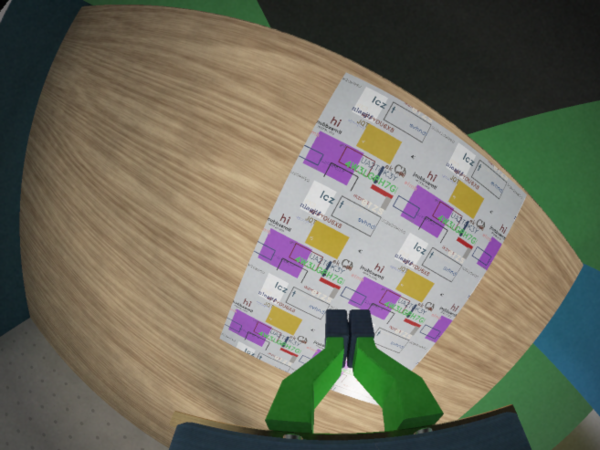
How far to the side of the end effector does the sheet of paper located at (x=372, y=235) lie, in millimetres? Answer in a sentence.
The horizontal offset in the image from the tool tip to the sheet of paper located at (x=372, y=235) is 30 millimetres right.
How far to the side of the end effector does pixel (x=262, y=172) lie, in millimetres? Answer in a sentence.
The horizontal offset in the image from the tool tip to pixel (x=262, y=172) is 64 millimetres left.
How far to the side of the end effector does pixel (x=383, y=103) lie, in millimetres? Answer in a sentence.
The horizontal offset in the image from the tool tip to pixel (x=383, y=103) is 38 millimetres right.
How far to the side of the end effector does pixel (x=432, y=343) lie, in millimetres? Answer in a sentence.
The horizontal offset in the image from the tool tip to pixel (x=432, y=343) is 104 millimetres right.
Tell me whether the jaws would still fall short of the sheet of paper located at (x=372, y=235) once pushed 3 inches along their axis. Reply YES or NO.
YES
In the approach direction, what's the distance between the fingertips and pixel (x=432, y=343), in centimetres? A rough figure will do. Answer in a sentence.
Along the tool axis, pixel (x=432, y=343) sits beyond the tool tip by 9 centimetres.
